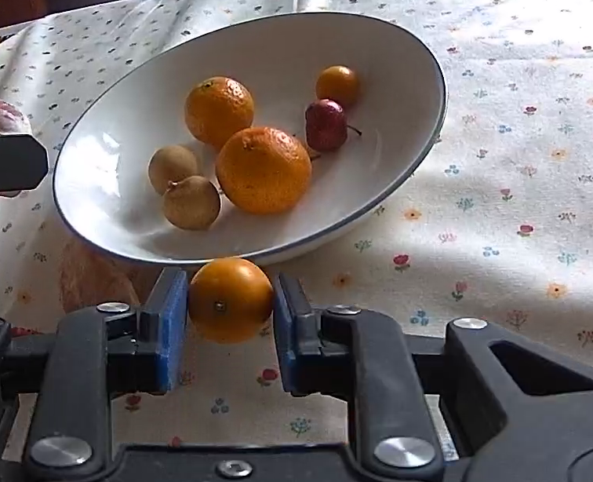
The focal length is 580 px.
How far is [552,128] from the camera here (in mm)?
283

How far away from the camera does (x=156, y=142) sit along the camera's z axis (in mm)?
341

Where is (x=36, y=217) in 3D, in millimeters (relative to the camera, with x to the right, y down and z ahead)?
(-159, -11, 335)

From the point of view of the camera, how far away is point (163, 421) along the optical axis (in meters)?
0.222

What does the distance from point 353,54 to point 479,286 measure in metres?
0.168

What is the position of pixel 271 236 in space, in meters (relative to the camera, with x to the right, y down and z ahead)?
(-0.011, -0.002, 0.268)

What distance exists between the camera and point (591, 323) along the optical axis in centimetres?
20.3

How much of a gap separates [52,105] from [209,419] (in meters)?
0.327

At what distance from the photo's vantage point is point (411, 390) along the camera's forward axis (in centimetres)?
7.6

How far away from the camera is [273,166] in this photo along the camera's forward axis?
26.2cm

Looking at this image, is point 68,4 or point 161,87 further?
point 68,4

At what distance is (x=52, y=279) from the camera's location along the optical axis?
0.289 metres

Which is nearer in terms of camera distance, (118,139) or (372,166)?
(372,166)

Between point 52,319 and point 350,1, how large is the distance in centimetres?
33.3

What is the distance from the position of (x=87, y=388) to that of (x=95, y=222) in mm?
217

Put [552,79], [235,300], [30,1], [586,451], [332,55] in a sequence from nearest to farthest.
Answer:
[586,451]
[235,300]
[552,79]
[332,55]
[30,1]

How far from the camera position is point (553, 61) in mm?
321

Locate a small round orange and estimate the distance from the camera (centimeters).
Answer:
(230,301), 12.5 centimeters
